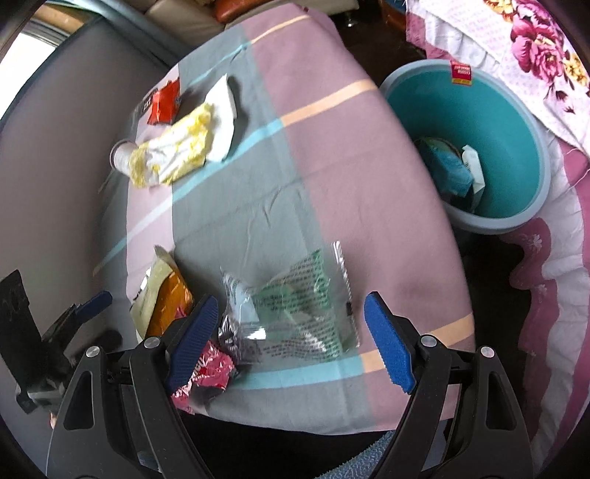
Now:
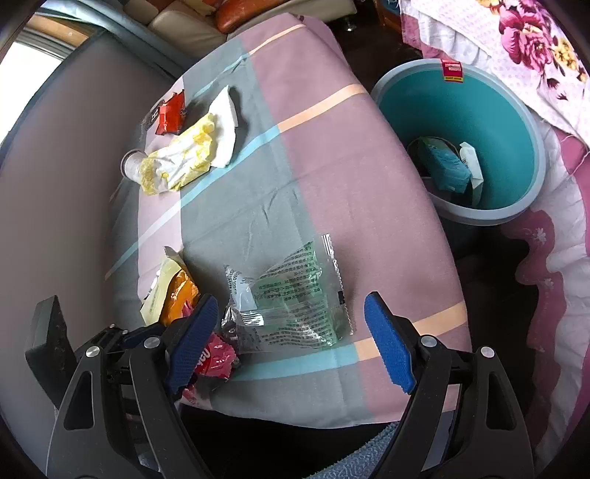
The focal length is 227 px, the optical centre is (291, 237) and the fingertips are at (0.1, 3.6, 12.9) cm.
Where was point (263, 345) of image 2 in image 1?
[264, 357]
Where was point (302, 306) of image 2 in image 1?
[308, 319]
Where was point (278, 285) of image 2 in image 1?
[284, 296]
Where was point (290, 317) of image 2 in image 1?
[295, 330]
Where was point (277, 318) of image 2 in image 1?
[280, 331]
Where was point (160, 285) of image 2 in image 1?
[151, 287]
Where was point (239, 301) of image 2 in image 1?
[239, 312]
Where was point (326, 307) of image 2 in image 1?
[333, 319]
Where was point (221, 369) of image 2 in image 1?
[218, 379]
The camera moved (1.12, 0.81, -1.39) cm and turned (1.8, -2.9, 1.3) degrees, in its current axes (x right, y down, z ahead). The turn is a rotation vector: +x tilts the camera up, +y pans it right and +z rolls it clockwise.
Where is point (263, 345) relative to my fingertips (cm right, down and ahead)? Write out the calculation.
Match in image 1: (264, 357)
Lens distortion: too large to triangulate
Estimated depth ≈ 15.5 cm
Right of the camera ≈ -2.1 cm
Down from the camera ≈ 8.0 cm
From the fingertips = (right, down, depth) - fingertips = (-2.1, 8.0, 15.5) - (0.1, 3.6, 12.9) = (-2.2, 4.4, 2.6) cm
Between the fingers? no
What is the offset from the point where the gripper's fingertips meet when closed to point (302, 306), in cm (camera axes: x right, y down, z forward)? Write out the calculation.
Match in image 1: (308, 319)
Lens distortion: small
With the camera's turn undone = (308, 319) rotated by (-1.8, 2.9, -1.3) degrees = (322, 327)
Disparity in y = 327 - 306 = 21 px
Pixels from centre = 327 - 237 = 90 px
Depth = (focal length * move down - pixels from centre * move ahead) / disparity = (227 * 0.81 - 90 * (-1.39)) / 21 = (183.87 - (-125.1)) / 21 = 308.97 / 21 = 14.7 cm
Right of the camera = (x - centre x) * depth / focal length = (302 - 291) * 14.7 / 227 = 0.7 cm
Down from the camera = (y - centre y) * depth / focal length = (306 - 237) * 14.7 / 227 = 4.5 cm
From the fingertips = (right, down, depth) - fingertips = (0.7, 4.5, 14.7) - (0.1, 3.6, 12.9) = (0.6, 0.9, 1.8) cm
Between the fingers? maybe
